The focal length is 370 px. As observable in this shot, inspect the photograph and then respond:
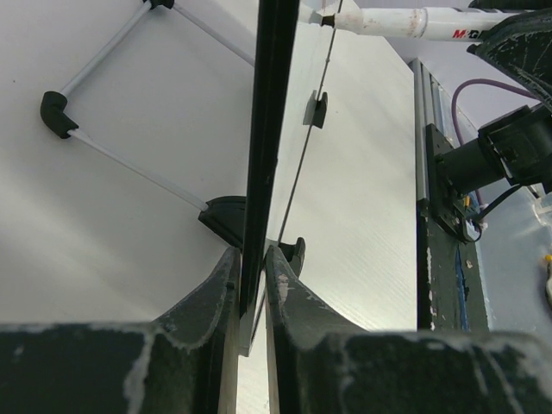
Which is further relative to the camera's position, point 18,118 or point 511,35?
point 18,118

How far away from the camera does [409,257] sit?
38.5 centimetres

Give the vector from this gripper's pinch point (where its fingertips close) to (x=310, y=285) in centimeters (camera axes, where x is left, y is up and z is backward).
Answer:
(-3.4, -3.7, -11.9)

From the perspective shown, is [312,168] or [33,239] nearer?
[33,239]

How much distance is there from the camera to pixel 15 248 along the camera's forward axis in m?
0.152

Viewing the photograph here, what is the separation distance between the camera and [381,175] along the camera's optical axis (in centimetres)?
41.6

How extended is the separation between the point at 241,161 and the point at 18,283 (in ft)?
0.529

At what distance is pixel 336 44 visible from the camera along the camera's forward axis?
1.579 feet

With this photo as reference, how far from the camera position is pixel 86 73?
208 mm

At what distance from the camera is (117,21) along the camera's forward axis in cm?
24.4

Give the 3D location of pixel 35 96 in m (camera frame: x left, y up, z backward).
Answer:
(0.124, 0.057, -0.185)

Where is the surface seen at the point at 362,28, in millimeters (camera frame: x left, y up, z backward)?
(-28, 58, -122)

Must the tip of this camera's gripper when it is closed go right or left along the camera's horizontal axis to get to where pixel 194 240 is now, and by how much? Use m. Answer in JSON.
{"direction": "left", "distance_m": 0.039}

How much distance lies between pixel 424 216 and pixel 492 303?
151 mm

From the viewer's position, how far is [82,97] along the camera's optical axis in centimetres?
20.3

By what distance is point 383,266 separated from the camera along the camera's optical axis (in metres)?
0.344

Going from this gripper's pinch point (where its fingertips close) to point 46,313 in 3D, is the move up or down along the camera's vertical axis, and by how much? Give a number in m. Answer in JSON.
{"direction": "down", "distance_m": 0.026}

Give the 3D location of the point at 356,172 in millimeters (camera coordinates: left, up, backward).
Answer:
(-81, 35, -381)

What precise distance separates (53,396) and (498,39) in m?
0.141

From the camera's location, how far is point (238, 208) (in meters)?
0.227

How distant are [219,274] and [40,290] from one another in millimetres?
95

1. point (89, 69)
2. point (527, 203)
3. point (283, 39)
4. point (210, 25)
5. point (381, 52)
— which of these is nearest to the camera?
point (283, 39)

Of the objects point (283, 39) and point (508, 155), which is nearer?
point (283, 39)

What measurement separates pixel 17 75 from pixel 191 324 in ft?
0.600

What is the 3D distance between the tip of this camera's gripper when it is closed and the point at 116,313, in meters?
0.075

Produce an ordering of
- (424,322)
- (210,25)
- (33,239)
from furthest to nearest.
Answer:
(424,322) → (210,25) → (33,239)

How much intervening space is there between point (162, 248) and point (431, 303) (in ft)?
0.942
